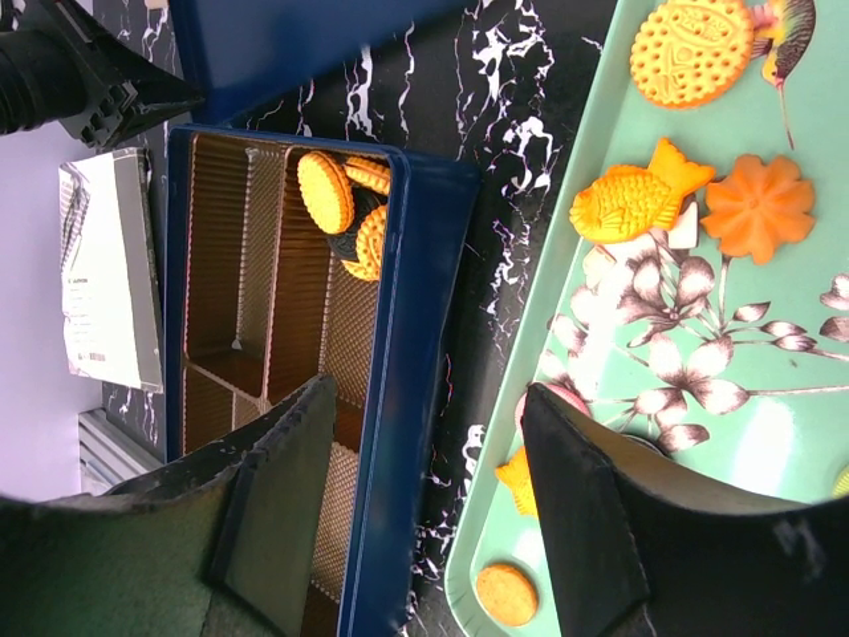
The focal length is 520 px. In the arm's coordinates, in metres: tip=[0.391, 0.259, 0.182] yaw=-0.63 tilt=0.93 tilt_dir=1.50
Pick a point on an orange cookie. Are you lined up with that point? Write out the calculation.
Orange cookie: pixel (691, 52)
Spot straight below the gripper: (597, 331)
Offset right in the image ~ 0.044 m
Offset up in the image ~ 0.125 m
Image right, in the arm's axes = (cos(yaw), sin(yaw)) = (cos(-0.63), sin(-0.63)) = (0.808, -0.589)
Image up, in the arm's axes = (-sin(yaw), cos(yaw)) = (0.589, 0.808)
Move = offset right * image right + offset up * image up = 0.044 * (0.808, -0.589) + 0.125 * (0.589, 0.808) = (0.109, 0.075) m
Goal = tip + move = (0.391, 0.259) + (0.109, 0.075) = (0.500, 0.334) m
Distance to move = sqrt(0.109**2 + 0.075**2) = 0.132 m
Lined up (within 0.02 m)? 0.132 >= 0.02, so no
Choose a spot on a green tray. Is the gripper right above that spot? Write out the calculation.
Green tray: pixel (779, 443)
Spot straight below the gripper: (597, 331)
Offset right in the image ~ 0.084 m
Offset up in the image ~ -0.045 m
Image right, in the arm's axes = (cos(yaw), sin(yaw)) = (cos(-0.63), sin(-0.63)) = (0.808, -0.589)
Image up, in the arm's axes = (-sin(yaw), cos(yaw)) = (0.589, 0.808)
Move = offset right * image right + offset up * image up = 0.084 * (0.808, -0.589) + (-0.045) * (0.589, 0.808) = (0.041, -0.086) m
Goal = tip + move = (0.391, 0.259) + (0.041, -0.086) = (0.432, 0.173) m
Distance to move = sqrt(0.041**2 + (-0.086)**2) = 0.095 m
Lined up (within 0.02 m)? 0.095 >= 0.02, so no
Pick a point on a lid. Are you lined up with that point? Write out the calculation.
Lid: pixel (252, 49)
Spot straight below the gripper: (597, 331)
Offset right in the image ~ -0.280 m
Offset up in the image ~ 0.207 m
Image right, in the arm's axes = (cos(yaw), sin(yaw)) = (cos(-0.63), sin(-0.63)) = (0.808, -0.589)
Image up, in the arm's axes = (-sin(yaw), cos(yaw)) = (0.589, 0.808)
Move = offset right * image right + offset up * image up = -0.280 * (0.808, -0.589) + 0.207 * (0.589, 0.808) = (-0.104, 0.332) m
Goal = tip + move = (0.391, 0.259) + (-0.104, 0.332) = (0.287, 0.591) m
Distance to move = sqrt((-0.104)**2 + 0.332**2) = 0.348 m
Lined up (within 0.02 m)? 0.348 >= 0.02, so no
